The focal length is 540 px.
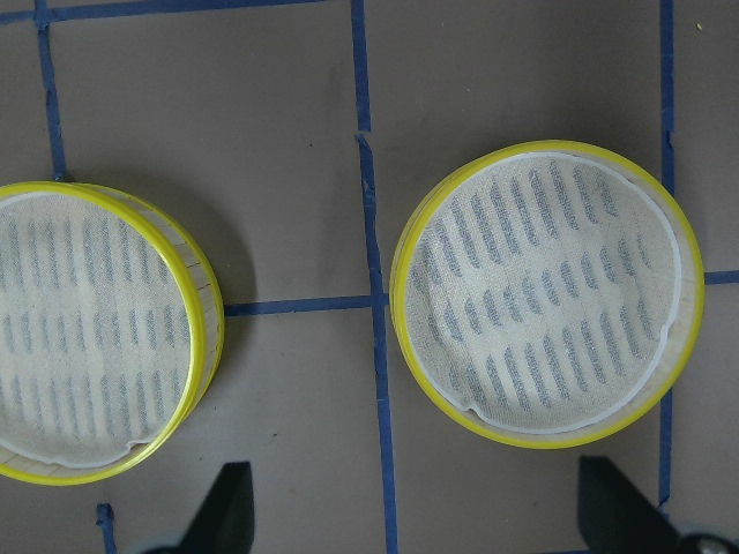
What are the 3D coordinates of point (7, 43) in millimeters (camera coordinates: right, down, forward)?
(-283, -182, 413)

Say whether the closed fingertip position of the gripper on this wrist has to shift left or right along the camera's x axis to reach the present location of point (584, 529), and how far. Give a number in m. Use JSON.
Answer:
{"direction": "right", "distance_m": 0.045}

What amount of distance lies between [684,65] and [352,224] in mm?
287

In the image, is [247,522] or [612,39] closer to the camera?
[247,522]

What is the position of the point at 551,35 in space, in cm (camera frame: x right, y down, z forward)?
(13.8, -18.7, 41.4)

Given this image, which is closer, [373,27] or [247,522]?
[247,522]

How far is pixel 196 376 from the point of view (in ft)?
1.27

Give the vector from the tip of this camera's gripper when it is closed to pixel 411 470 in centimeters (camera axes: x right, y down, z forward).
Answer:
(2.2, 10.9, 30.1)

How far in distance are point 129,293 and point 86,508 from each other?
8.06 inches

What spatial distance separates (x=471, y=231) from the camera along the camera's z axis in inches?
16.09

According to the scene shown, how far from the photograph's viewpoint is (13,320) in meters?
0.42

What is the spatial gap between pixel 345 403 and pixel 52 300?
24.5 cm

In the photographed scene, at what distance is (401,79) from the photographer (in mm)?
418

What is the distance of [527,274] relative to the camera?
1.355ft

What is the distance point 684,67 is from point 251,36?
33.7 cm

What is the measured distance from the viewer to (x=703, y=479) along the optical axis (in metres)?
0.46

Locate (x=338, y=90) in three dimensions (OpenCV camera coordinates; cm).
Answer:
(-2.6, -14.6, 41.9)

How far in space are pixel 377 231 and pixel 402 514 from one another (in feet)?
0.81

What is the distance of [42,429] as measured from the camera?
0.42 metres

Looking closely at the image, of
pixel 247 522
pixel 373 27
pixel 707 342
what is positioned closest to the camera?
pixel 247 522

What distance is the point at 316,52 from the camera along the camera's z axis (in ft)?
1.36

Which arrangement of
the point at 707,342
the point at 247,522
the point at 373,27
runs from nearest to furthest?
the point at 247,522, the point at 373,27, the point at 707,342

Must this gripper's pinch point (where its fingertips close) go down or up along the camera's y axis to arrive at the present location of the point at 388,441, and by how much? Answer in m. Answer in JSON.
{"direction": "down", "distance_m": 0.083}

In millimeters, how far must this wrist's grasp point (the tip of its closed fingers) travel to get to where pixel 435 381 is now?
254

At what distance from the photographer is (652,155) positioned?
426mm

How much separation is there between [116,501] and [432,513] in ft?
0.90
